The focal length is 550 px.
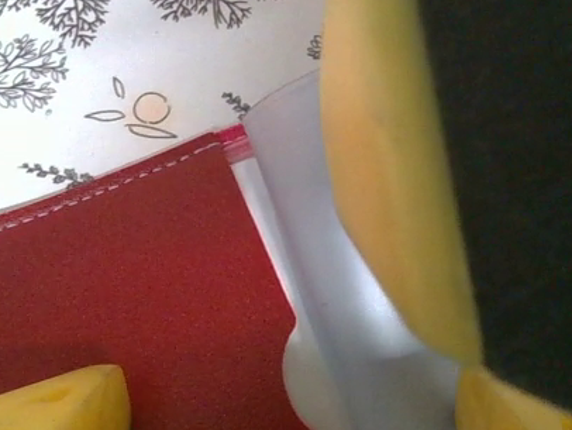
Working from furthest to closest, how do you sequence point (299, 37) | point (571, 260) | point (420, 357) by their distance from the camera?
point (299, 37) > point (420, 357) > point (571, 260)

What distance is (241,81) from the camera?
11.6 cm

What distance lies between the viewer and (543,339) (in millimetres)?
29

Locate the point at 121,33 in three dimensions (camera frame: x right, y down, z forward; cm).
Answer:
(-3.6, -3.9, 11.6)

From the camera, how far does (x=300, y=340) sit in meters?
0.101

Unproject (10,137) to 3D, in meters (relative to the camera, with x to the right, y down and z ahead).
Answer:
(-0.057, -0.016, 0.111)

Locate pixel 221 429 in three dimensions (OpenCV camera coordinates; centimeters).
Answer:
(-1.1, 3.8, 9.8)

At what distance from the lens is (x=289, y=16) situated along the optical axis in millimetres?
119

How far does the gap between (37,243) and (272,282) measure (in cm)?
4.5

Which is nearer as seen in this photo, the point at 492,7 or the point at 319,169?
the point at 492,7

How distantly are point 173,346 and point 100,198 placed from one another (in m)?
0.032

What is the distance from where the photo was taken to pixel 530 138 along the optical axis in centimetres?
2.8

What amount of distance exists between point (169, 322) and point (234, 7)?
6.8cm

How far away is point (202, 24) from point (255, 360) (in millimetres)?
71

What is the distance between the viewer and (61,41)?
11.5 centimetres

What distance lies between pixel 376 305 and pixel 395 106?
7.0 centimetres

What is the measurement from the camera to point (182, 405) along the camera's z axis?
0.324ft

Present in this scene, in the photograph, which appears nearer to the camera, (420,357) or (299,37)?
(420,357)

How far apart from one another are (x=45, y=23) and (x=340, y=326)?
8.9 centimetres

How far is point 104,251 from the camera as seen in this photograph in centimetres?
10.4

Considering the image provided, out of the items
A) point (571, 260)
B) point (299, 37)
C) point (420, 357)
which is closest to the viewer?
point (571, 260)

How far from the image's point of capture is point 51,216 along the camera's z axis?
0.345 feet

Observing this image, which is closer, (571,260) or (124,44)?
(571,260)
